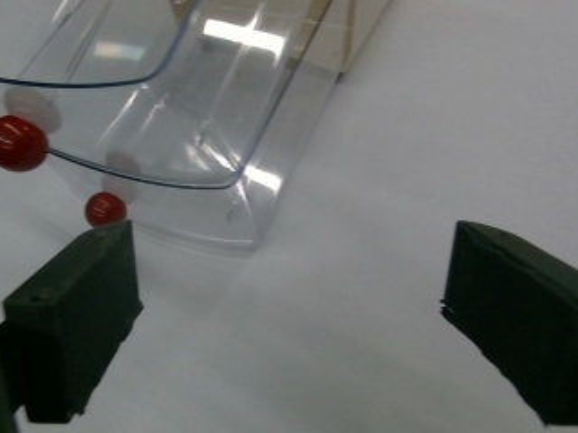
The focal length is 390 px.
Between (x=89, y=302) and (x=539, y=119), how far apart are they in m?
0.25

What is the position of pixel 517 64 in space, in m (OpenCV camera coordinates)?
(0.144, -0.097, 0.259)

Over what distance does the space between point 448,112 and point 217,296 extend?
0.557 feet

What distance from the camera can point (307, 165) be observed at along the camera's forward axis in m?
0.22

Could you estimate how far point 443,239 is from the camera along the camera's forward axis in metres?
0.19

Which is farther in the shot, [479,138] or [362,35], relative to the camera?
[362,35]

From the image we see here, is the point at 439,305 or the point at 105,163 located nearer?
the point at 439,305

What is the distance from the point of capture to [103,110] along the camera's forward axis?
250 millimetres

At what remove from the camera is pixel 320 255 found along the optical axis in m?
0.19

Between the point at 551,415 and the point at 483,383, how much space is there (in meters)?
0.09

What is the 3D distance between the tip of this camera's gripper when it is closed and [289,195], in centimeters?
9.5

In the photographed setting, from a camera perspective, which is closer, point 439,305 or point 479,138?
point 439,305

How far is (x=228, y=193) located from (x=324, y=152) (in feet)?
0.19

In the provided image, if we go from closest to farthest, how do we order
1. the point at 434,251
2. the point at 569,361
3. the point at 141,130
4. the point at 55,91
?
the point at 569,361 → the point at 434,251 → the point at 141,130 → the point at 55,91

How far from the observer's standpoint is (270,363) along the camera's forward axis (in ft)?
0.52

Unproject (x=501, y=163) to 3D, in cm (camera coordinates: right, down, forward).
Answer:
(11.1, -2.8, 21.3)

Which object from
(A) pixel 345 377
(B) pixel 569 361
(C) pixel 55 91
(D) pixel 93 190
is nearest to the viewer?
(B) pixel 569 361

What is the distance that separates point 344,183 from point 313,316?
7.5 centimetres

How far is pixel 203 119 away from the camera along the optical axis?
0.24m

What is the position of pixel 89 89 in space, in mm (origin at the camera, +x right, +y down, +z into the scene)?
(-140, -89, 264)

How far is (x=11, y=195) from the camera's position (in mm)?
212

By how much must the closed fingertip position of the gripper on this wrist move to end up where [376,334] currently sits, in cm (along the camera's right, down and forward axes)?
(3.5, 4.2, 5.1)

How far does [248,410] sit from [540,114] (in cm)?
22.2

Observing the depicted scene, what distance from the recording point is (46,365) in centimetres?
6.1

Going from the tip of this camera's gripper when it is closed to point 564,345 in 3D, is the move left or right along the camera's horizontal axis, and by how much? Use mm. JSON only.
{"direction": "right", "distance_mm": 45}

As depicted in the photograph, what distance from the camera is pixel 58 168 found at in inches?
8.78

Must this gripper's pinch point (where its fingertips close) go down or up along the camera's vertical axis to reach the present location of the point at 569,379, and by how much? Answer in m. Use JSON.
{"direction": "down", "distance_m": 0.021}
